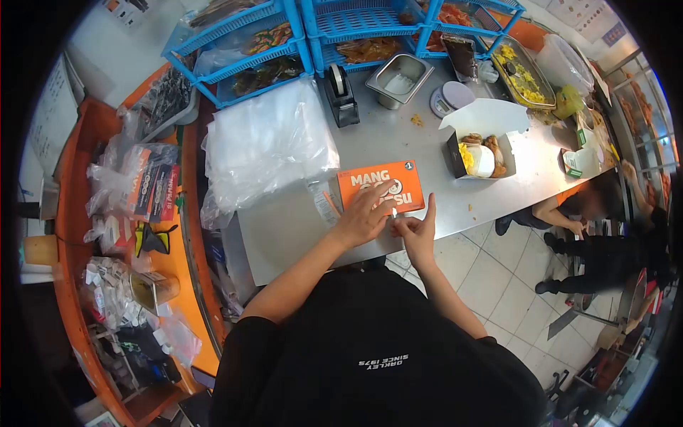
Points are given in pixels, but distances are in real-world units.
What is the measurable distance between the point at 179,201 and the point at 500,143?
1.003 m

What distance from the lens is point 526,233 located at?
1.341 metres

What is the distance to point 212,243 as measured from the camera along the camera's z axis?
38.56 inches

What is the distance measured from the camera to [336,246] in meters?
0.415

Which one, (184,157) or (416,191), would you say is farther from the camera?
(184,157)

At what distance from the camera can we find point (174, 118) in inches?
17.99

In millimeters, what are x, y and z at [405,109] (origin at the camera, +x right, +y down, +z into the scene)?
(148, -318, 548)

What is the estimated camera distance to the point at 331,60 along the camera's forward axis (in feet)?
1.820

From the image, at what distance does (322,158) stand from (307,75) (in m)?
0.238

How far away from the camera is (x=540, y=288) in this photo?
4.390ft

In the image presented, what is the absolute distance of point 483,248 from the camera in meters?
1.349

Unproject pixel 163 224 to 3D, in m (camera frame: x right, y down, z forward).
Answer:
(-0.635, 0.007, 0.530)

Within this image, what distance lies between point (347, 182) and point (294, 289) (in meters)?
0.245

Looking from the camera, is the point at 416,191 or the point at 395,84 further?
the point at 395,84

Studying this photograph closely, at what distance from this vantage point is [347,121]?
51.6 cm

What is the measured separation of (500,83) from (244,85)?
0.877 metres

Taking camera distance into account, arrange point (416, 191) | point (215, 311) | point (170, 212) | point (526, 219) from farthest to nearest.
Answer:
point (526, 219) > point (215, 311) > point (170, 212) > point (416, 191)

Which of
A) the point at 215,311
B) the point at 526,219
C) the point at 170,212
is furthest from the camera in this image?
the point at 526,219

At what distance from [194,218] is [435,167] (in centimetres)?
74.4

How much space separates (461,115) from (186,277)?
889 mm

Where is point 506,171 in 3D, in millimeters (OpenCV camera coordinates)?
(410, -136, 468)

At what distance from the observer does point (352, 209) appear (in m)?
0.421

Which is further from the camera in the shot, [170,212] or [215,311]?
[215,311]
